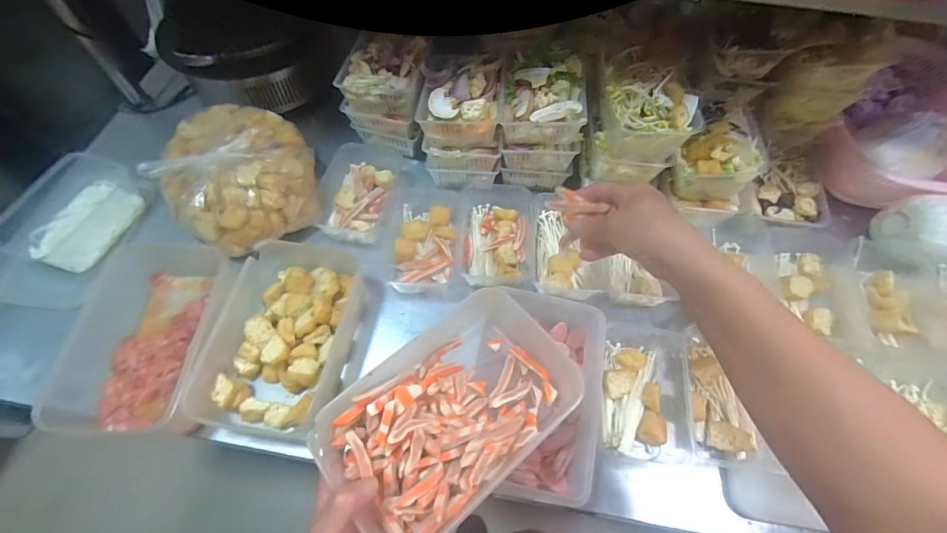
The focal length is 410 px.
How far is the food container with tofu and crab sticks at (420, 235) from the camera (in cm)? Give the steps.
Edges: (425, 190), (425, 293)
Physical size ≈ 15.8 cm
Size in pixels = 293 − 190 = 103 px
Distance = focal length × physical size / size in pixels = 410 × 15.8 / 103 = 62.9 cm
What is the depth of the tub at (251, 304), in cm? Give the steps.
Edges: (320, 246), (243, 433)
Physical size ≈ 26.4 cm
Size in pixels = √((320 − 243)² + (433 − 246)²) = 202 px
Distance = focal length × physical size / size in pixels = 410 × 26.4 / 202 = 53.6 cm
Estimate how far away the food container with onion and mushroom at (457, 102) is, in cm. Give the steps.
Edges: (470, 56), (470, 148)
Physical size ≈ 13.7 cm
Size in pixels = 148 − 56 = 92 px
Distance = focal length × physical size / size in pixels = 410 × 13.7 / 92 = 61.1 cm
